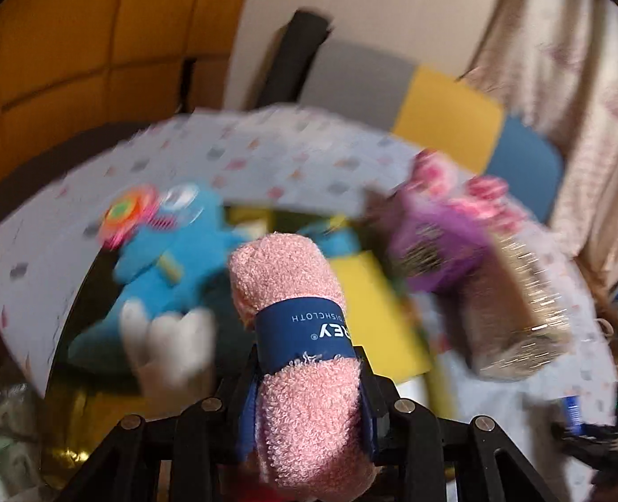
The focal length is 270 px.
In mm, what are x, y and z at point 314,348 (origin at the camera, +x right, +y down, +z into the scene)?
(2, 34, 91)

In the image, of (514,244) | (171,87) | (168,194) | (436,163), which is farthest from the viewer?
(171,87)

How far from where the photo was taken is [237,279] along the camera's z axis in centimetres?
11.9

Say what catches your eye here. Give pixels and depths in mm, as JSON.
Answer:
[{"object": "chair", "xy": [451, 113], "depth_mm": 819}, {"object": "patterned tablecloth", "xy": [264, 157], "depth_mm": 483}, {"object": "ornate silver box", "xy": [518, 309], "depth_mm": 210}, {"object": "rolled pink dishcloth", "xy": [304, 349], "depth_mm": 90}, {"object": "blue plush toy", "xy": [167, 260], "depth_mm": 165}]

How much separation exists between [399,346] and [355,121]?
0.95 meters

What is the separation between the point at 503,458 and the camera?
4.4cm

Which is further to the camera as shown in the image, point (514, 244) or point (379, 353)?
point (514, 244)

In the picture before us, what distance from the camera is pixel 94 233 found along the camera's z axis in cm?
26.1

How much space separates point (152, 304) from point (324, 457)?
151 mm

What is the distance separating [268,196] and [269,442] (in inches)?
13.85

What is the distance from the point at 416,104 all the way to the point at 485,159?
12.90 inches

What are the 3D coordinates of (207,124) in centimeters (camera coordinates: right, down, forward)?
(-24.6, -31.7, 58.9)

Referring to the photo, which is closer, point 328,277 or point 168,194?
point 328,277

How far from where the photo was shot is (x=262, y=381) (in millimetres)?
88

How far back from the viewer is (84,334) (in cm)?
13.2

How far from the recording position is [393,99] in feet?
2.83

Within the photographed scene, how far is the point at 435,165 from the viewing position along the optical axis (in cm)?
34.7

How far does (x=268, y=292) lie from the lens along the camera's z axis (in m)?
0.11
